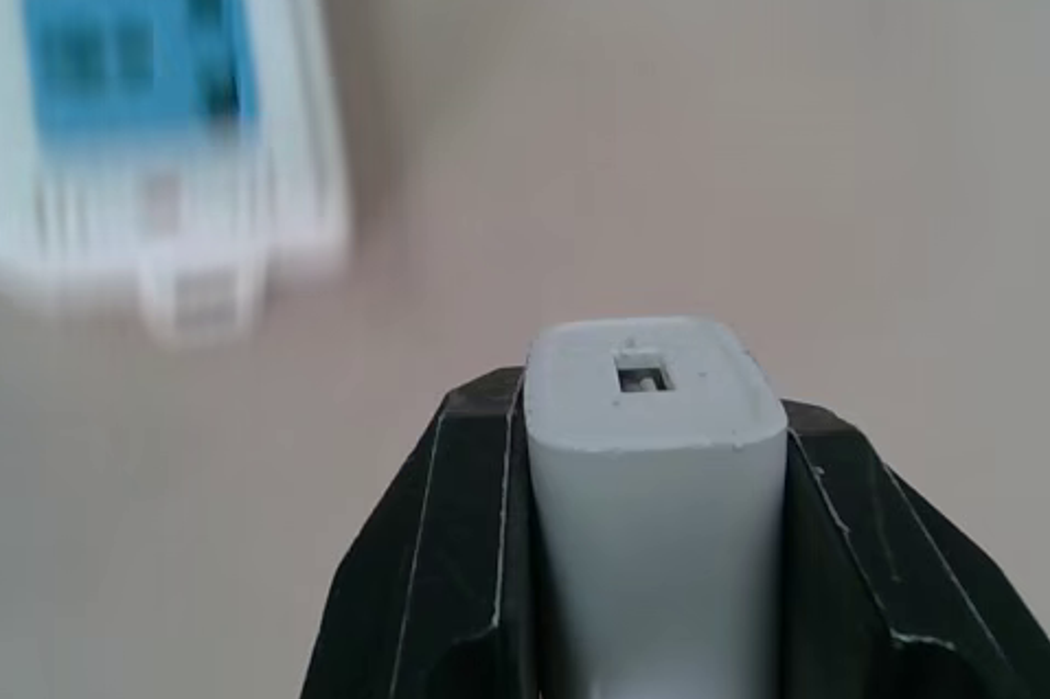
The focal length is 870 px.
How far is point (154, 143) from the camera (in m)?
0.148
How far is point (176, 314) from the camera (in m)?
0.175
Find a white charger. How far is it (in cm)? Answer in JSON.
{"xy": [649, 498], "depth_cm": 7.1}
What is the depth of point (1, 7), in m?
0.145
